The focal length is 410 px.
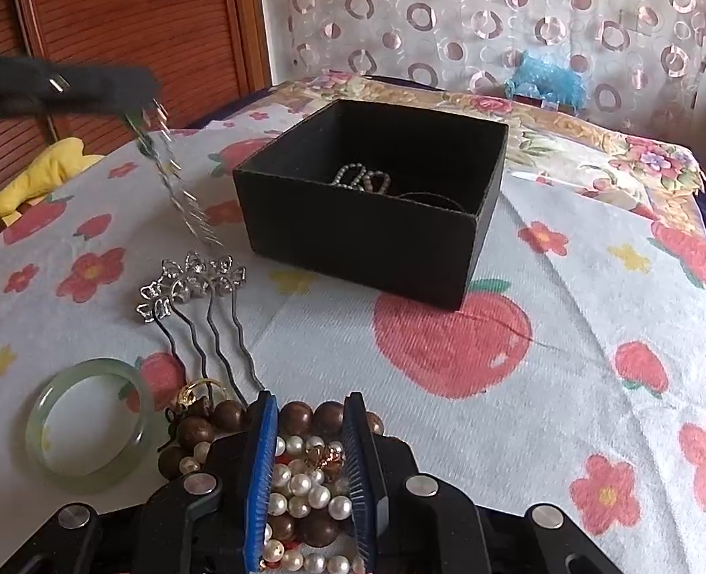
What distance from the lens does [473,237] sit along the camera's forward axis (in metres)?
0.17

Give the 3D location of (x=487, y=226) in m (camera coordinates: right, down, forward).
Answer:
(0.086, -0.038, 0.251)

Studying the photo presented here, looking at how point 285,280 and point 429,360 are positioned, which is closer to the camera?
point 429,360

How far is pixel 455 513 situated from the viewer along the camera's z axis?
69 mm

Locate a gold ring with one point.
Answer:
(199, 392)

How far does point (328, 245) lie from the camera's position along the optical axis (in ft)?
0.69

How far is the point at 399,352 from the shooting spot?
18.6 centimetres

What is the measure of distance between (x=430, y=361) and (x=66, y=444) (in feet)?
0.57

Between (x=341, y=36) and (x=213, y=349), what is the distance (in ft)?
7.15

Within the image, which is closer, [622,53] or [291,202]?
[291,202]

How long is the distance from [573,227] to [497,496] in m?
0.20

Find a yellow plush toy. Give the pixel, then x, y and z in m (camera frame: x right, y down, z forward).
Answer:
(38, 174), at (-0.491, -0.187, 0.497)

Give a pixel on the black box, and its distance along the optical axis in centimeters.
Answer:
[373,194], 17.8 centimeters

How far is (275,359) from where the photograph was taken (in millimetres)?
185

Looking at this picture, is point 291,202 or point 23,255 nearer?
point 291,202

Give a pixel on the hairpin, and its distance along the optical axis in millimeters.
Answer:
(192,288), 221 millimeters

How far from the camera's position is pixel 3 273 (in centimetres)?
24.6

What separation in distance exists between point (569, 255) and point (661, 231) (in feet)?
0.37

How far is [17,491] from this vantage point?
0.12 m

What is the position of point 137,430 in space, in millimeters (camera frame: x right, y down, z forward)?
(-92, 62, 153)

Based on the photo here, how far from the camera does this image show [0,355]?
0.606ft

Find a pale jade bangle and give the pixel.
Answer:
(88,426)
